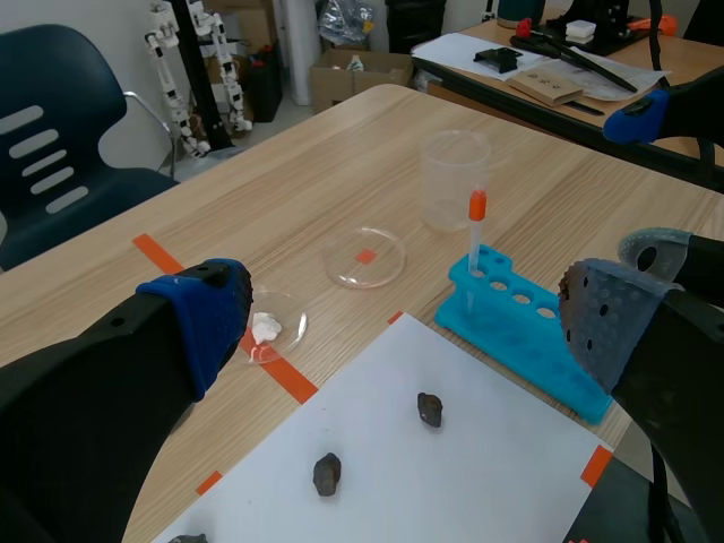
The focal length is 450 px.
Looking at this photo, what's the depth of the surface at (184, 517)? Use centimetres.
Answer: Around 32.0 centimetres.
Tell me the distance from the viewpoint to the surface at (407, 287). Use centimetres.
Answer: Around 46.8 centimetres.
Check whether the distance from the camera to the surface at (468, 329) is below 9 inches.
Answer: No.
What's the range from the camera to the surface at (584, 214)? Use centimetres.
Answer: Around 54.1 centimetres.
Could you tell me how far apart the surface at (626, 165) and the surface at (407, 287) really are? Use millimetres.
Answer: Around 384 millimetres.
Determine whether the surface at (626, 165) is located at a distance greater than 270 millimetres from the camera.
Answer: Yes.
